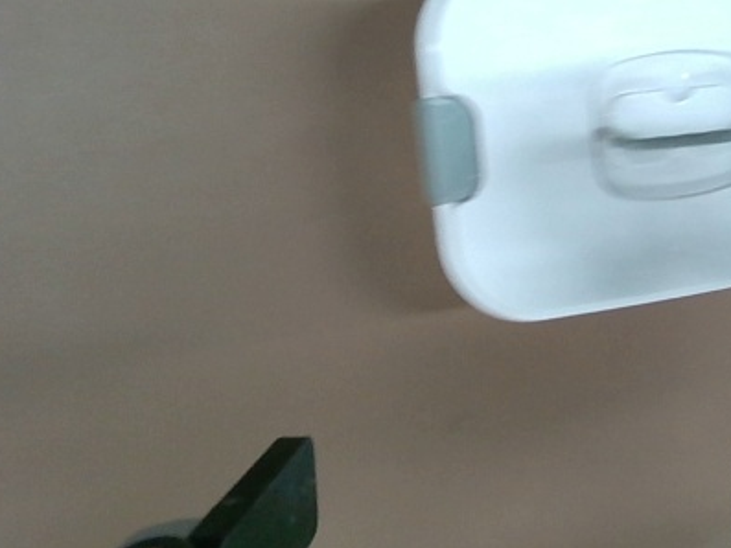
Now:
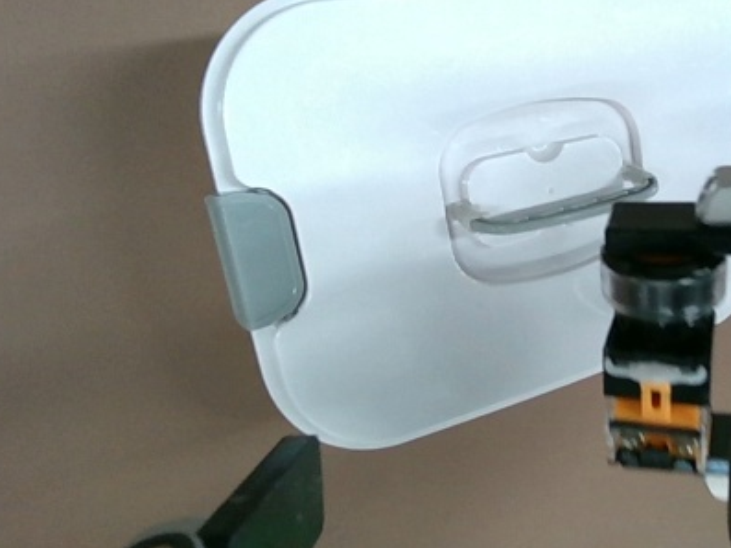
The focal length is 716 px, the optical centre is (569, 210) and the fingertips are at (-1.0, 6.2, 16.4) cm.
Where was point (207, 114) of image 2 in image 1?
[420, 40]
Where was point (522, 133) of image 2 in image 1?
[660, 76]
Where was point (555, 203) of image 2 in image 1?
[685, 135]
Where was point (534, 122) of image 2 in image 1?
[672, 68]
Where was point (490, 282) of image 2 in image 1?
[628, 196]
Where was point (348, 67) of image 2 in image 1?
[531, 8]
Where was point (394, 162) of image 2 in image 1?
[559, 86]
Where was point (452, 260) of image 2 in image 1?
[597, 173]
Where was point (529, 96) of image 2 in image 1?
[671, 45]
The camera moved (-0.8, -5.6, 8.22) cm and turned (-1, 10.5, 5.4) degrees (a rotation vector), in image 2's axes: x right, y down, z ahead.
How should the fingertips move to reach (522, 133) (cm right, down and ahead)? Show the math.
Same point in image 1: (660, 76)
Lens distortion: small
Without the rotation = (660, 76) rotated by (1, -10.5, -5.4) degrees = (515, 62)
Parallax in y = 62 − 133 = -71 px
Pixels from centre = 62 − 210 = -148 px
Depth = (focal length × move down − pixels from centre × move ahead) / parallax = (716 × (-5.6) − (-148) × 8.22) / (-71) = (-4009.6 − (-1216.56)) / (-71) = -2793.04 / (-71) = 39.3 cm
Right of the camera = (x − centre x) × depth / focal length = (522 − 569) × 39.3 / 716 = -2.6 cm
Down from the camera = (y − centre y) × depth / focal length = (133 − 210) × 39.3 / 716 = -4.2 cm
Offset = (right, down, depth) − fingertips = (-2.6, -4.2, 39.3) − (-1.0, 6.2, 16.4) = (-1.6, -10.4, 22.9) cm
Between the fingers? no
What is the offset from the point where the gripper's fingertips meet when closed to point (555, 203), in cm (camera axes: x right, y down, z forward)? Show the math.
Same point in image 1: (685, 135)
Lens distortion: small
Without the rotation = (685, 135) rotated by (1, -10.5, -5.4) degrees = (545, 119)
Parallax in y = 119 − 203 = -84 px
Pixels from centre = 119 − 210 = -91 px
Depth = (focal length × move down − pixels from centre × move ahead) / parallax = (716 × (-5.6) − (-91) × 8.22) / (-84) = (-4009.6 − (-748.02)) / (-84) = -3261.58 / (-84) = 38.8 cm
Right of the camera = (x − centre x) × depth / focal length = (555 − 569) × 38.8 / 716 = -0.8 cm
Down from the camera = (y − centre y) × depth / focal length = (203 − 210) × 38.8 / 716 = -0.4 cm
Offset = (right, down, depth) − fingertips = (-0.8, -0.4, 38.8) − (-1.0, 6.2, 16.4) = (0.2, -6.6, 22.4) cm
Between the fingers? no
